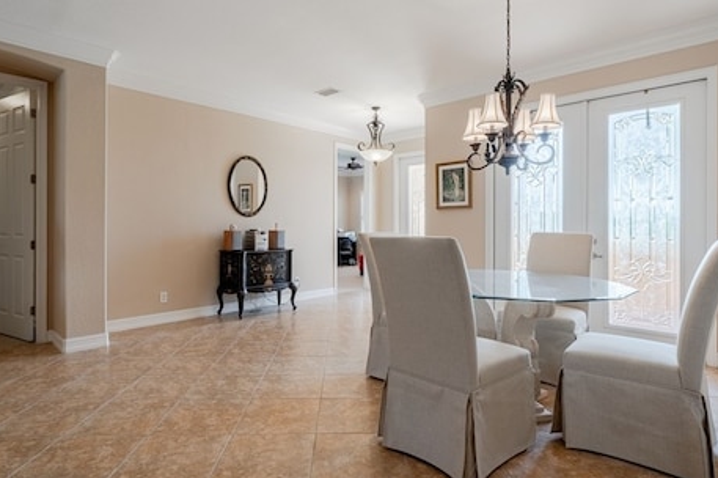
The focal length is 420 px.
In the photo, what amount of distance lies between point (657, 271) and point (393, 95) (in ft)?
10.5

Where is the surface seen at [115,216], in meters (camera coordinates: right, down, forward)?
(-2.45, -0.23, 4.23)

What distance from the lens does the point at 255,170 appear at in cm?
542

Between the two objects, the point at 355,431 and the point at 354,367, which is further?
the point at 354,367

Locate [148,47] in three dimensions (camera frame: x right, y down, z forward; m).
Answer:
(-1.84, -1.67, 3.65)

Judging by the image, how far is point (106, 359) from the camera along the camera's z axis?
3.37 metres

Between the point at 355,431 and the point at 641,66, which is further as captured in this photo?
the point at 641,66

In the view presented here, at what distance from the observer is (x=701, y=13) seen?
299 centimetres

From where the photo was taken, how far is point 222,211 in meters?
5.12

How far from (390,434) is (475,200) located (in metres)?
3.12

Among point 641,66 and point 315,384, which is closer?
point 315,384

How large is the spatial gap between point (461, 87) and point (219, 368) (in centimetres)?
368

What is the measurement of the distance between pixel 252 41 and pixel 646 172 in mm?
3480

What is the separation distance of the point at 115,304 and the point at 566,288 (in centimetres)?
412

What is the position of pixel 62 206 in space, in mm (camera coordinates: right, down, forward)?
(-2500, -273, 3549)

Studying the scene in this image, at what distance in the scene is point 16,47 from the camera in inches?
128

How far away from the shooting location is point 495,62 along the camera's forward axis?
3.89 m

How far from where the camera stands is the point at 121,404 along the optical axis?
99.9 inches

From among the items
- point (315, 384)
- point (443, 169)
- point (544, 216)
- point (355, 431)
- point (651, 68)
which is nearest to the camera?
point (355, 431)

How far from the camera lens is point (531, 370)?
203 centimetres

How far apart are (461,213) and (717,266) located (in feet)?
10.1

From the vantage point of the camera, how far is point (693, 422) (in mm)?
1710

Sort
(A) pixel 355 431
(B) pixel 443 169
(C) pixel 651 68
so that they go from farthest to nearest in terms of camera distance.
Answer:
(B) pixel 443 169 > (C) pixel 651 68 > (A) pixel 355 431
